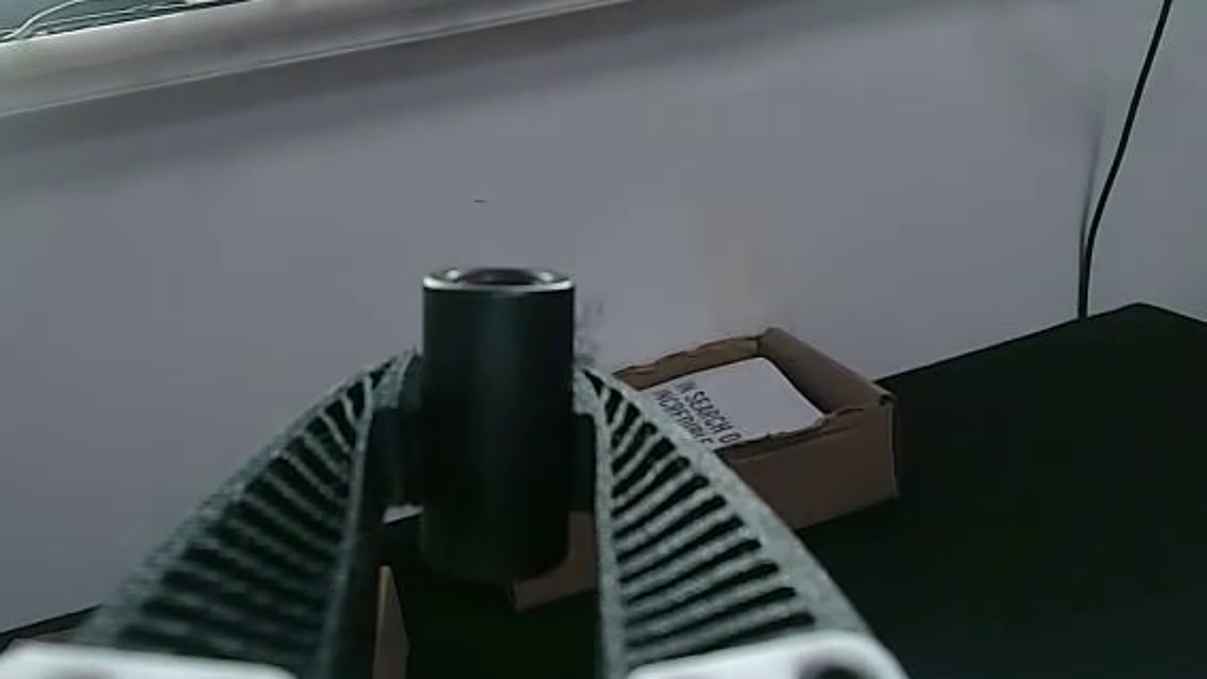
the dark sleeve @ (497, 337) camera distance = 5 inches
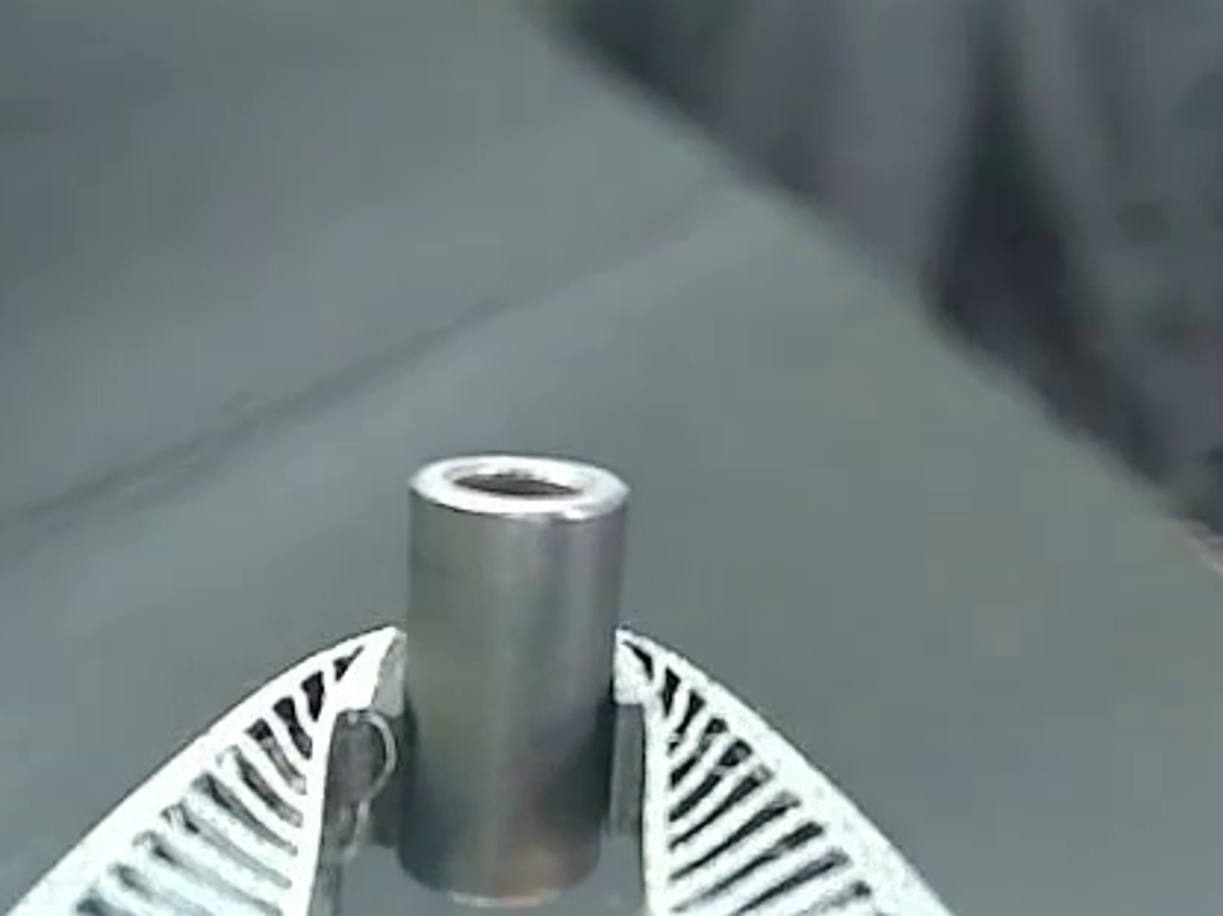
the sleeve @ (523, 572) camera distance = 5 inches
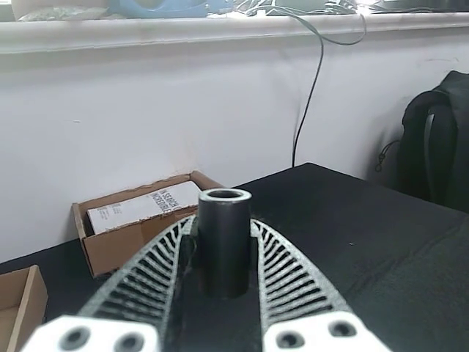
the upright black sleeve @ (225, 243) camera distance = 5 inches
